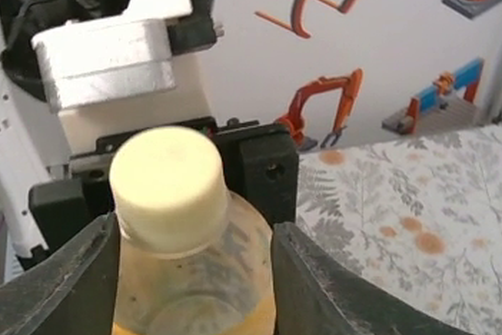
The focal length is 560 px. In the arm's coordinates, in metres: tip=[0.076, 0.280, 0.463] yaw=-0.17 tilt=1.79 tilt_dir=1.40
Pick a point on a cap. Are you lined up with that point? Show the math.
Cap: pixel (166, 188)
Spot straight below the gripper: (195, 231)
Error right in the image ≈ -0.006 m
Error up in the image ≈ 0.001 m
Image right, in the arm's axes = (cos(yaw), sin(yaw)) = (cos(-0.17), sin(-0.17)) = (0.986, -0.169)
Image up, in the arm's axes = (-sin(yaw), cos(yaw)) = (0.169, 0.986)
Move = error right · image right + error up · image up = -0.006 · (0.986, -0.169) + 0.001 · (0.169, 0.986) = (-0.006, 0.002) m
Target = tip + move = (0.076, 0.280) + (-0.006, 0.002) = (0.070, 0.282) m
Length of the move = √((-0.006)² + 0.002²) = 0.006 m
Lined up (within 0.02 m)? 0.006 < 0.02, so yes
